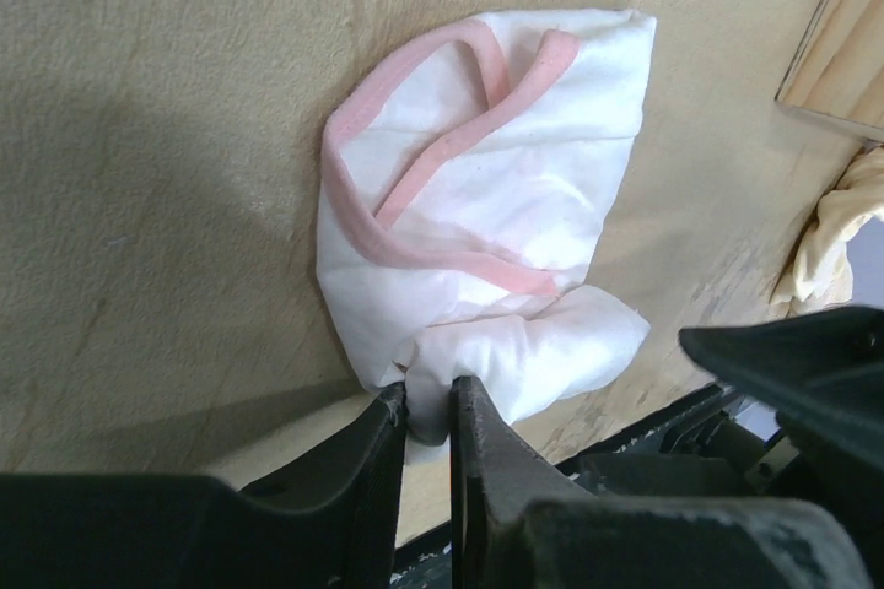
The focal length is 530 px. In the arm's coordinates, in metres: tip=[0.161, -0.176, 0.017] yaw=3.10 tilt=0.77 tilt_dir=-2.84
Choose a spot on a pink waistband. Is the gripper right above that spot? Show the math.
Pink waistband: pixel (366, 230)
Going straight down, the gripper lands at: (405, 361)
Offset right in the image ≈ -0.014 m
Offset up in the image ≈ 0.050 m
Image right, in the arm's axes = (cos(yaw), sin(yaw)) = (cos(3.10), sin(3.10)) = (-0.999, 0.042)
Image up, in the arm's axes = (-sin(yaw), cos(yaw)) = (-0.042, -0.999)
Move = offset right × image right + offset up × image up = -0.014 × (-0.999, 0.042) + 0.050 × (-0.042, -0.999) = (0.012, -0.051) m
Goal = tip + move = (0.161, -0.176) + (0.012, -0.051) = (0.173, -0.227) m
Length of the move = √(0.012² + (-0.051)²) = 0.052 m
Lined up (within 0.02 m)? 0.052 ≥ 0.02, so no
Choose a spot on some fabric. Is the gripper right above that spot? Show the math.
Fabric: pixel (483, 131)
Going straight down, the gripper lands at: (405, 361)
Offset right in the image ≈ 0.020 m
Offset up in the image ≈ 0.066 m
Image right, in the arm's axes = (cos(yaw), sin(yaw)) = (cos(3.10), sin(3.10)) = (-0.999, 0.042)
Image up, in the arm's axes = (-sin(yaw), cos(yaw)) = (-0.042, -0.999)
Move = offset right × image right + offset up × image up = 0.020 × (-0.999, 0.042) + 0.066 × (-0.042, -0.999) = (-0.023, -0.065) m
Goal = tip + move = (0.161, -0.176) + (-0.023, -0.065) = (0.138, -0.241) m
Length of the move = √((-0.023)² + (-0.065)²) = 0.069 m
Lined up (within 0.02 m)? 0.069 ≥ 0.02, so no
